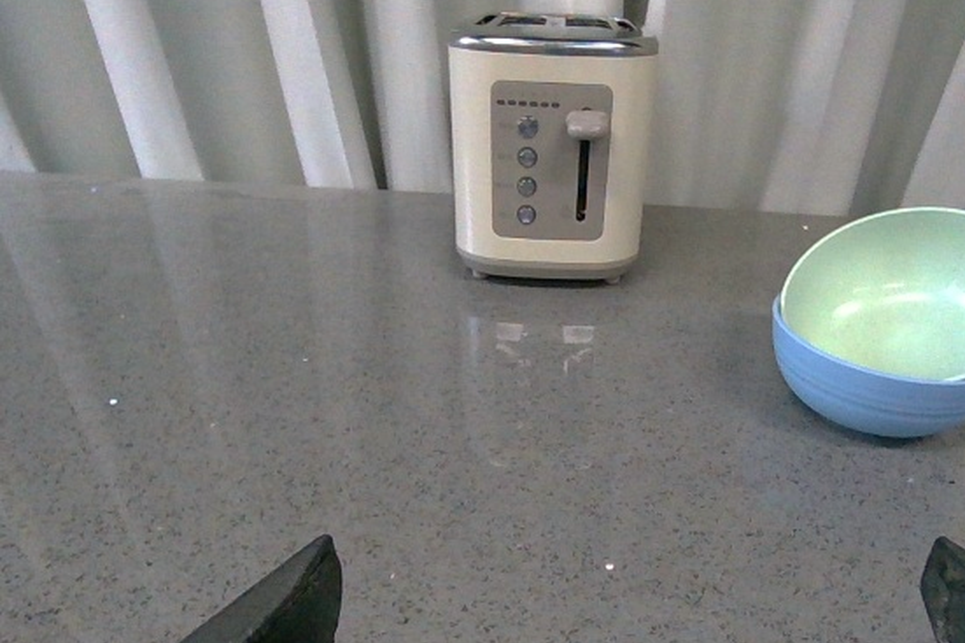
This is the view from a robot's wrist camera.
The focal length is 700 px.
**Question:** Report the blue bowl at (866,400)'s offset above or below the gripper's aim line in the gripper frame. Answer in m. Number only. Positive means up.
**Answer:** -0.11

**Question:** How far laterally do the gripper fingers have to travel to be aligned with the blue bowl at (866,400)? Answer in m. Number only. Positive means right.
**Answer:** 0.16

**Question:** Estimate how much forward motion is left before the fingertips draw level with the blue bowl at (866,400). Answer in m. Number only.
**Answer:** 0.26

